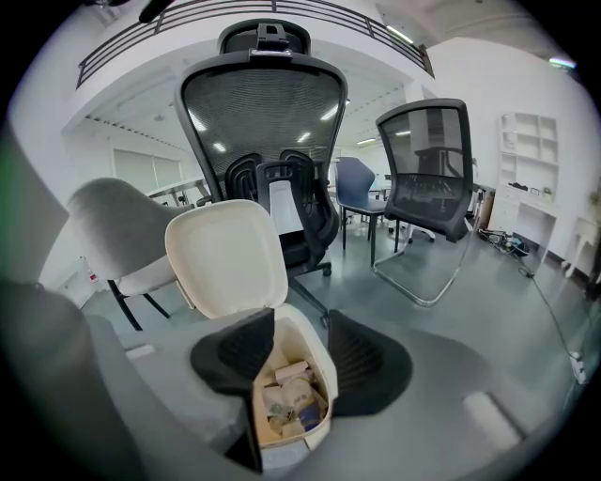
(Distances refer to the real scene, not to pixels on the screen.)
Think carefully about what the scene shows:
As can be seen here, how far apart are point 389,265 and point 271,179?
3.393 ft

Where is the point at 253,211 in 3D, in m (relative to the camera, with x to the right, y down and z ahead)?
(-0.072, -0.042, 0.206)

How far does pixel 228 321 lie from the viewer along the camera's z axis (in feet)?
0.213

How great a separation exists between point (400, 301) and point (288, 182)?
84.0cm

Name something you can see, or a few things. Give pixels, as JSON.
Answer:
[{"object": "trash", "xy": [285, 399]}, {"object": "open bin", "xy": [330, 380]}]

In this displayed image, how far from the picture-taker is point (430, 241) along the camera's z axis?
118.6 centimetres

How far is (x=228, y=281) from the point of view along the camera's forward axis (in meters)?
0.245

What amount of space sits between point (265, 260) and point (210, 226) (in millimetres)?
110

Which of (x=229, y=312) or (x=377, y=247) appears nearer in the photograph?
(x=229, y=312)

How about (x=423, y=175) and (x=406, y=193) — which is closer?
(x=423, y=175)

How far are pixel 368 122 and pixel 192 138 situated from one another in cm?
547.2

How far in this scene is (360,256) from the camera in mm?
1154

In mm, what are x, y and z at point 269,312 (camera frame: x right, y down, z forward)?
(-20, 48, 88)

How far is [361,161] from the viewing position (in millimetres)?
1175

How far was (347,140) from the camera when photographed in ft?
15.317

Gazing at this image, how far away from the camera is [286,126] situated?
1.167 feet

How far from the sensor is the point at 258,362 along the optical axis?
0.076m

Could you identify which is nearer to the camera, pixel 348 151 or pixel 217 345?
pixel 217 345
